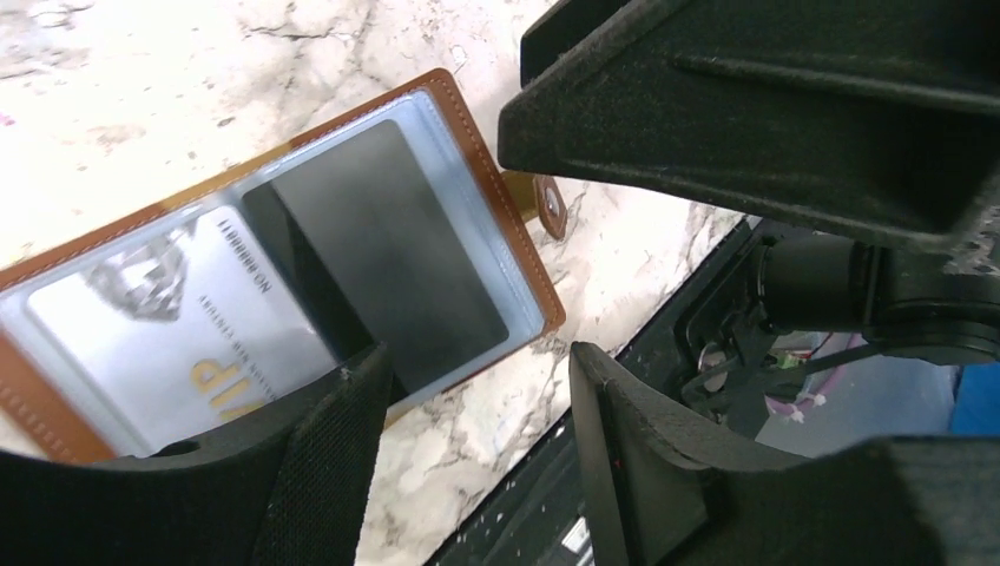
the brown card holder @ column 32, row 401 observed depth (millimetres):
130
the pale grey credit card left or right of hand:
left
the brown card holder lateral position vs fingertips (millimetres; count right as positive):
-114
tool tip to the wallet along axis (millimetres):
37
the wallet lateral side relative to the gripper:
left
